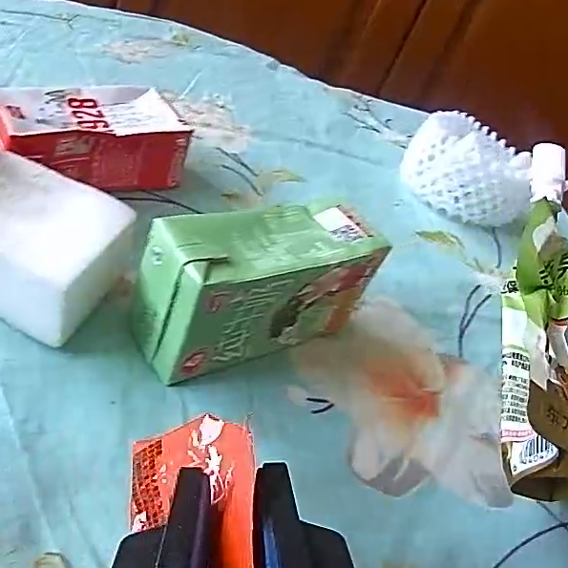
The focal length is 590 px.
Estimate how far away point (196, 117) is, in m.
0.32
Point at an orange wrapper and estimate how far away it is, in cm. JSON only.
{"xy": [231, 547], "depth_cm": 9.8}
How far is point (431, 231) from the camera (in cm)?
32.0
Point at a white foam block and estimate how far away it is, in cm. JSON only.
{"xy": [11, 241], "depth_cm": 17.4}
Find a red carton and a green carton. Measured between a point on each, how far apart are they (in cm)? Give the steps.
Red carton: at (93, 136), depth ≈ 23.0 cm
Green carton: at (255, 294), depth ≈ 18.2 cm
Difference across the image ≈ 9.4 cm
Depth difference = 23.0 - 18.2 = 4.8 cm
Straight-line distance = √(difference across the image² + depth difference²) = √(9.4² + 4.8²) = 10.6 cm
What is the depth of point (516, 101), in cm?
83.8
